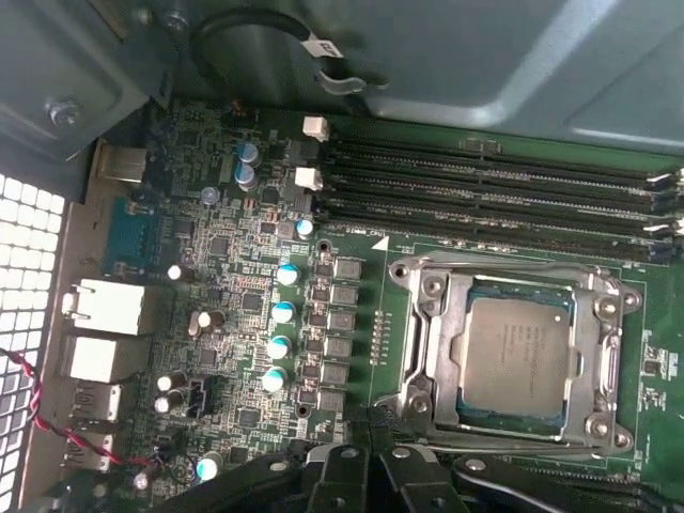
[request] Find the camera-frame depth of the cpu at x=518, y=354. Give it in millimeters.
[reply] 164 mm
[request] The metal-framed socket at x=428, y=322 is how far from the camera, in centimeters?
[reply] 16.8 cm
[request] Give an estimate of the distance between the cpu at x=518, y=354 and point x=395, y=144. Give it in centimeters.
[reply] 9.8 cm
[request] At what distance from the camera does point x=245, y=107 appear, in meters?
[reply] 0.174 m
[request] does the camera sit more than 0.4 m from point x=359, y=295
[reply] No
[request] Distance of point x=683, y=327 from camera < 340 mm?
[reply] Yes
